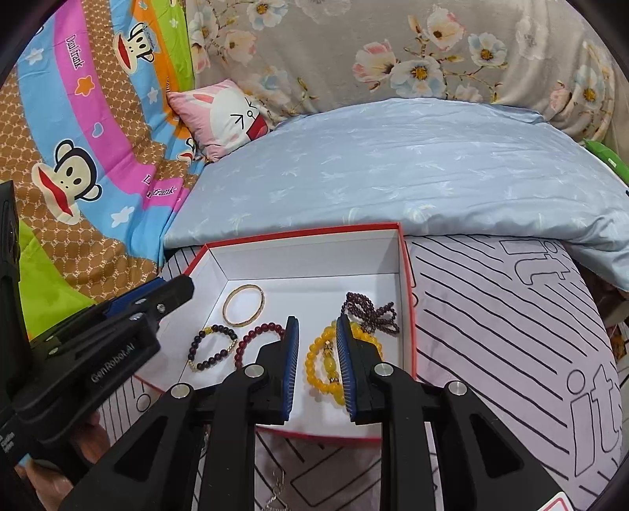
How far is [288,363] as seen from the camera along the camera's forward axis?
85mm

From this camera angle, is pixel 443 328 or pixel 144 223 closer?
pixel 443 328

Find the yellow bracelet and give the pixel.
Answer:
(326, 364)

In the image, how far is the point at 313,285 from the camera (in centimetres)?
27.3

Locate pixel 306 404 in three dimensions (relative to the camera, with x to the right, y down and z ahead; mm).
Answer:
(-8, 113, 173)

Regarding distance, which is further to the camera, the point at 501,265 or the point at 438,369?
the point at 501,265

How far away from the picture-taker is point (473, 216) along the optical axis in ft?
0.805

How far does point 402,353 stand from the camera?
0.183 meters

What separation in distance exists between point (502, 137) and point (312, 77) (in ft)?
2.424

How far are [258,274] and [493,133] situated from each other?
68.4cm

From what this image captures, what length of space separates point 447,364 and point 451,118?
75.4cm

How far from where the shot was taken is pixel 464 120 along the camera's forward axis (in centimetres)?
55.0

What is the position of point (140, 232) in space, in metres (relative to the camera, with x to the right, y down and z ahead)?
(-0.375, -0.069, 0.418)

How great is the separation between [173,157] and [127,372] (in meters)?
0.774

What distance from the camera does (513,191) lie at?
10.27 inches

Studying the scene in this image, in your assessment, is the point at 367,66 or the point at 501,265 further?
the point at 367,66

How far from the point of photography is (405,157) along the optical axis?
0.404 meters

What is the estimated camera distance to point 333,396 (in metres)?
0.173
